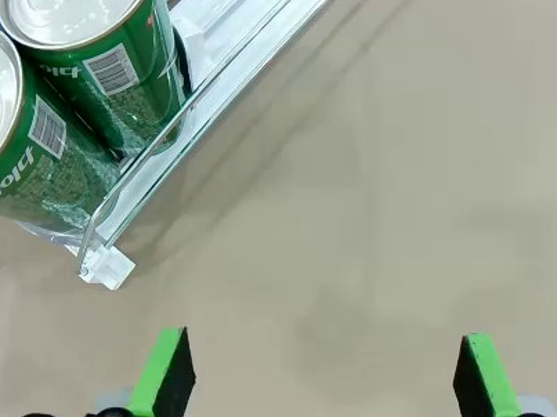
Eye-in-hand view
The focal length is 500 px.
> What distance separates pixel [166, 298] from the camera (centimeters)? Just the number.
25.6
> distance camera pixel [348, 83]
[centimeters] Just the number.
27.9
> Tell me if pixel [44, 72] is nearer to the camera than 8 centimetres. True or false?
False
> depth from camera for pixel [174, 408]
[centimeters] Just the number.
12.0
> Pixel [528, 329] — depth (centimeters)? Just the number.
26.6
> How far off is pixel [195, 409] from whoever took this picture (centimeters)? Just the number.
24.9
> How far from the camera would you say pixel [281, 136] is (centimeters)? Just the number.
27.2
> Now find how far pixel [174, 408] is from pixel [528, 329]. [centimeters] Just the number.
23.0
